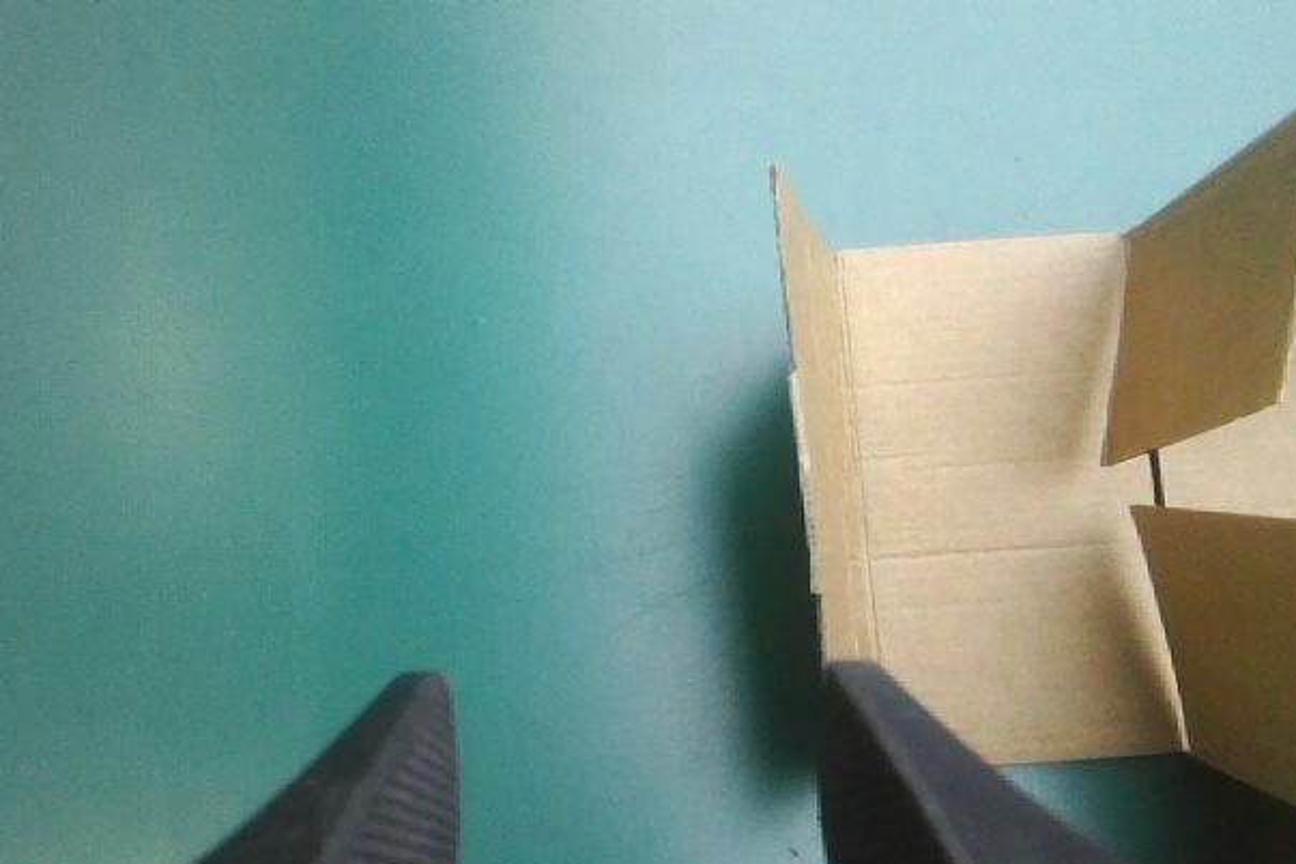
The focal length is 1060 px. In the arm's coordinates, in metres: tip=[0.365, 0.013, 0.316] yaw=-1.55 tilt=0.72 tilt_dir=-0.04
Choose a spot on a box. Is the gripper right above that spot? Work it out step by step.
Box: pixel (1159, 639)
Where the gripper would land: (602, 817)
Error right in the picture ≈ 0.185 m
Error up in the picture ≈ 0.050 m
Picture right, in the arm's axes = (cos(yaw), sin(yaw)) = (cos(-1.55), sin(-1.55)) = (0.021, -1.000)
Picture up, in the arm's axes = (-sin(yaw), cos(yaw)) = (1.000, 0.021)
Move = error right × picture right + error up × picture up = 0.185 × (0.021, -1.000) + 0.050 × (1.000, 0.021) = (0.054, -0.184) m
Goal = tip + move = (0.365, 0.013) + (0.054, -0.184) = (0.419, -0.171) m
Distance to move = √(0.054² + (-0.184)²) = 0.192 m
Lined up (within 0.02 m)? 0.192 ≥ 0.02, so no
